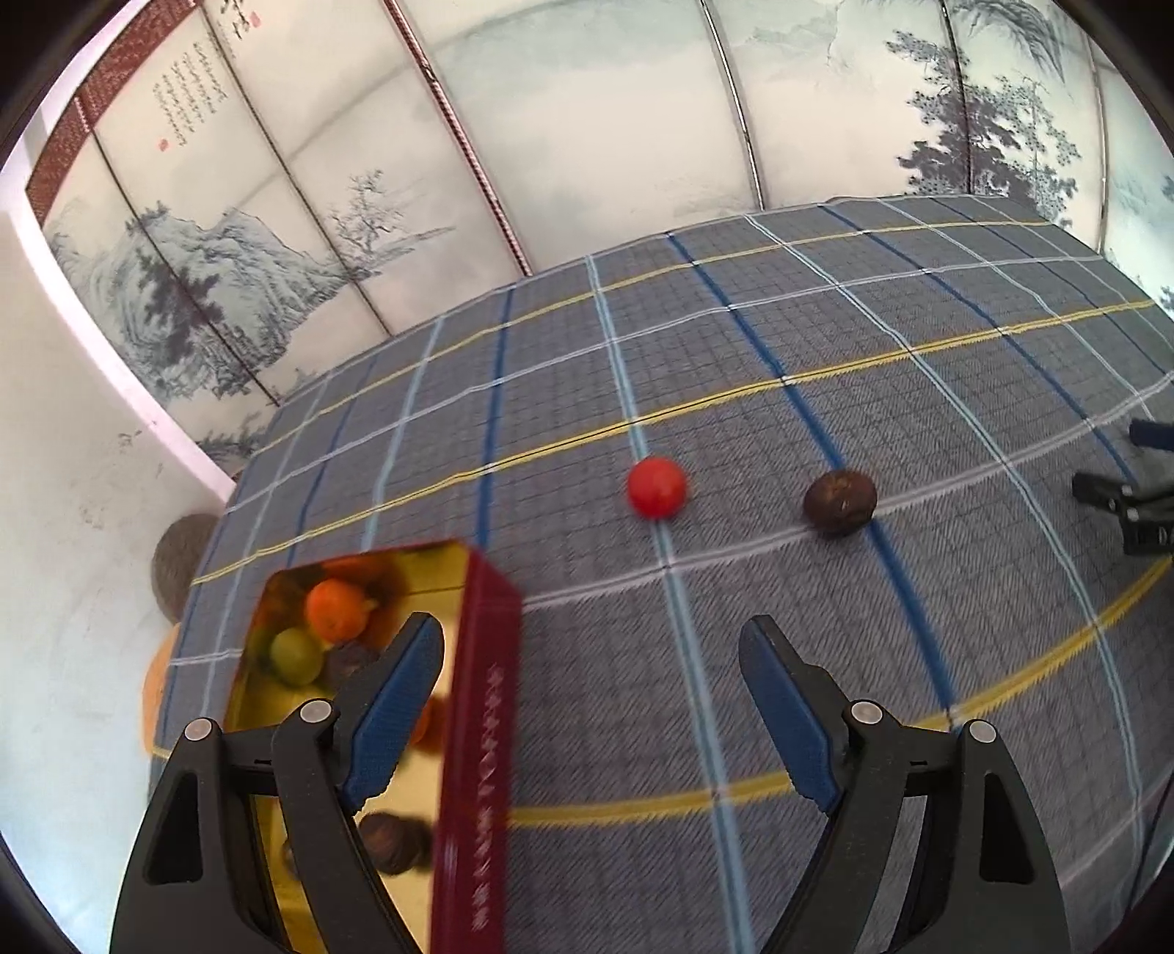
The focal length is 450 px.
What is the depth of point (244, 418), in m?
1.191
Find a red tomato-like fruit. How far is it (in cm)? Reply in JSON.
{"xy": [657, 486], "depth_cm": 21.8}
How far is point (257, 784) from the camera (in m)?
0.054
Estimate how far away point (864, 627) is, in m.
0.162
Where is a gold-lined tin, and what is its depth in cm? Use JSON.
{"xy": [478, 705], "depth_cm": 16.3}
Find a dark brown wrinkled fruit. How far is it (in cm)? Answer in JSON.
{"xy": [839, 500], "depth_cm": 17.9}
